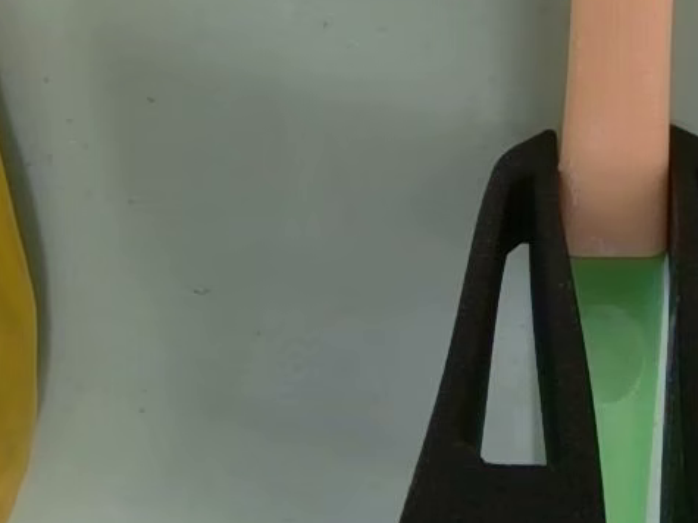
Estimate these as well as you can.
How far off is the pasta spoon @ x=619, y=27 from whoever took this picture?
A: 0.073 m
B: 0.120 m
B: 0.120 m

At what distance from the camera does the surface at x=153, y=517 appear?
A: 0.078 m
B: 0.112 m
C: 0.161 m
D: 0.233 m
C: 0.161 m

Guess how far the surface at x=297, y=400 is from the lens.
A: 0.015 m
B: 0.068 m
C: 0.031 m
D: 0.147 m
D: 0.147 m

